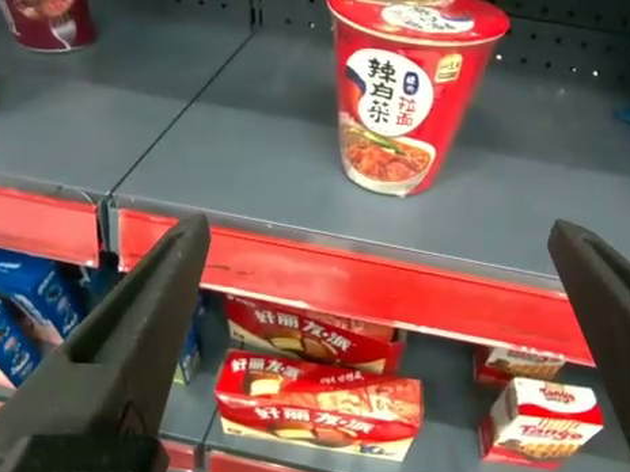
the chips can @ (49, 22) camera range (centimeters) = 38
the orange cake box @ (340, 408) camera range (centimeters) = 54
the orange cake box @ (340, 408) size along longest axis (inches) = 10
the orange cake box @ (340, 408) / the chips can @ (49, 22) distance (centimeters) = 49
